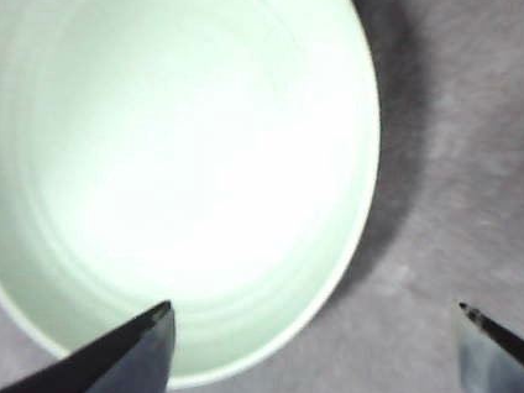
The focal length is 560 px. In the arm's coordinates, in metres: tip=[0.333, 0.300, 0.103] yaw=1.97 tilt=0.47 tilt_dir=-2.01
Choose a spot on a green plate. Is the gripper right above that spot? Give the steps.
Green plate: pixel (164, 125)
Where the gripper would land: (394, 270)
Error right in the picture ≈ -0.102 m
Error up in the picture ≈ 0.058 m
Picture right, in the arm's axes = (cos(yaw), sin(yaw)) = (cos(1.97), sin(1.97)) = (-0.389, 0.921)
Picture up, in the arm's axes = (-sin(yaw), cos(yaw)) = (-0.921, -0.389)
Move = error right * picture right + error up * picture up = -0.102 * (-0.389, 0.921) + 0.058 * (-0.921, -0.389) = (-0.014, -0.117) m
New position = tip + move = (0.333, 0.300) + (-0.014, -0.117) = (0.319, 0.183) m
Length of the move = sqrt((-0.014)^2 + (-0.117)^2) = 0.118 m
Lined up (within 0.02 m)? 0.118 >= 0.02, so no
